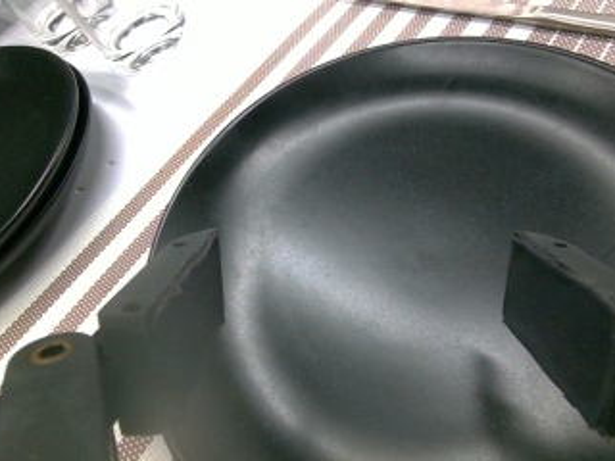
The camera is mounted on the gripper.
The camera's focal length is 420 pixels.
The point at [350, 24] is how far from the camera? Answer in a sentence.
The point at [350, 24] appears at a camera distance of 259 mm.

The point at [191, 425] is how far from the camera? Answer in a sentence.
The point at [191, 425] appears at a camera distance of 135 mm.

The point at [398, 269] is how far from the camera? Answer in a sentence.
The point at [398, 269] appears at a camera distance of 161 mm.

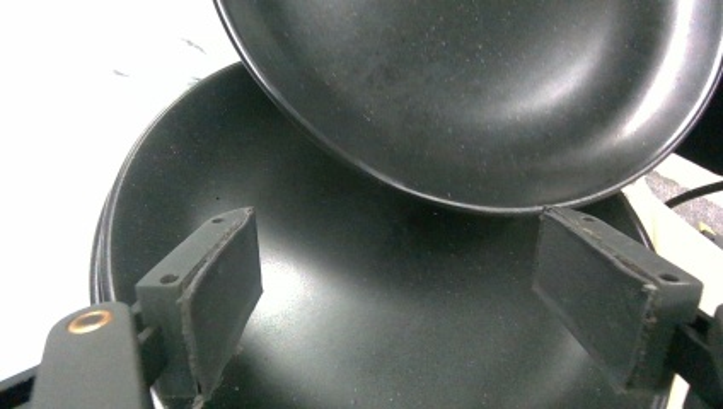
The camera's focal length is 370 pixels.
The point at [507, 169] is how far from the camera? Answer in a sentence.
The point at [507, 169] appears at a camera distance of 158 mm.

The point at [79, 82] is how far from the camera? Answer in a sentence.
The point at [79, 82] appears at a camera distance of 197 mm.

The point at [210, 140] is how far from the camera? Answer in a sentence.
The point at [210, 140] appears at a camera distance of 157 mm.

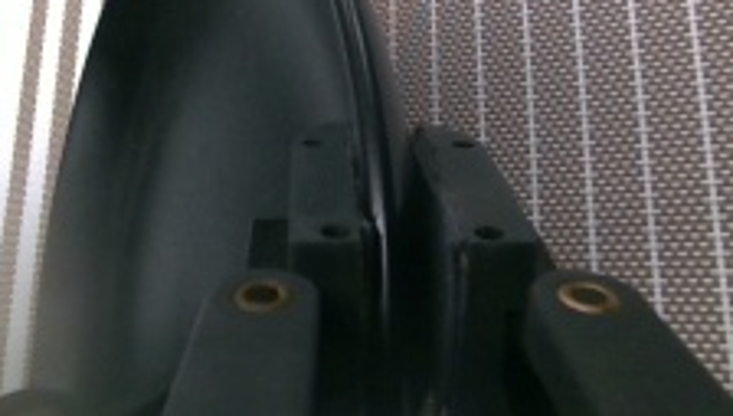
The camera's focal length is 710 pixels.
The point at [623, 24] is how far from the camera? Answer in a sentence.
The point at [623, 24] appears at a camera distance of 170 mm.

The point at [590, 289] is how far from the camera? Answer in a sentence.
The point at [590, 289] appears at a camera distance of 78 mm.

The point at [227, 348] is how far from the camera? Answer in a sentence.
The point at [227, 348] appears at a camera distance of 67 mm.

